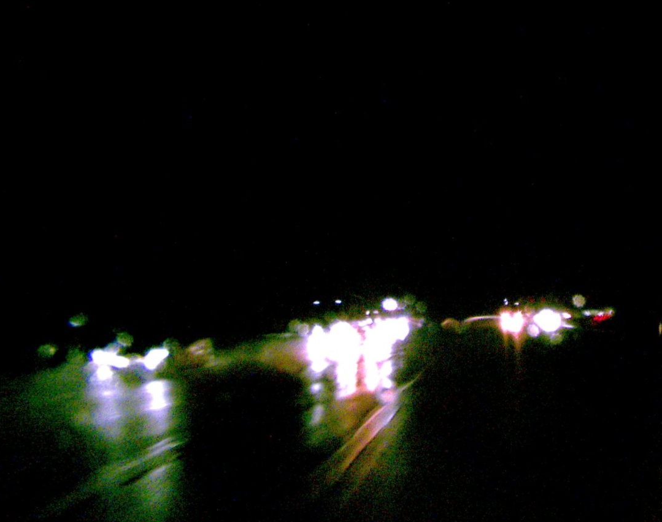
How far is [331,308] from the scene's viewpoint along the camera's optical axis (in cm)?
4935

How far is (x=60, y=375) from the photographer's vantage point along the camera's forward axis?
23.5 m

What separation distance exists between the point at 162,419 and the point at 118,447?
216 centimetres

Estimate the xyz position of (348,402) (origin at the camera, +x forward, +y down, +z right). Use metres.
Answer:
(11.16, 2.79, 0.31)

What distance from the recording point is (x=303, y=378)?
1574 cm

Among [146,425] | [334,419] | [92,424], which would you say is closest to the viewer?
[334,419]

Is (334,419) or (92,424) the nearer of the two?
(334,419)

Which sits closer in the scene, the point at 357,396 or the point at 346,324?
the point at 357,396

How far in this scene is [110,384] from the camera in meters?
18.8

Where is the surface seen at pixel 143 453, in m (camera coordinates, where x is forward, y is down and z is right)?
(7.90, 2.52, -2.38)

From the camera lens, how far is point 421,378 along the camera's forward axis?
14.7 m

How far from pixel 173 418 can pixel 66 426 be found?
5.45 feet

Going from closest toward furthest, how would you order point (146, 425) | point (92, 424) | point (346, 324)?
point (146, 425), point (92, 424), point (346, 324)

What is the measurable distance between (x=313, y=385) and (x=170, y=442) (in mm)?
6036

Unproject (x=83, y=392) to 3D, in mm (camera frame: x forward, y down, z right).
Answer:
(16963, 3619, -6461)

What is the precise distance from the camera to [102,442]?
8858 mm

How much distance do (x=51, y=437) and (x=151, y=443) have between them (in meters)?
2.20

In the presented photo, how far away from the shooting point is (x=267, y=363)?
23.4m

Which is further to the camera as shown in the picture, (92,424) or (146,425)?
(92,424)

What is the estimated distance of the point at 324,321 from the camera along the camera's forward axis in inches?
1860

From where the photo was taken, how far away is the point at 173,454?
25.0 ft

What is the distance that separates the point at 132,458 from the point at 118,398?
7331 mm

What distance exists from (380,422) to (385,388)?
4086 mm
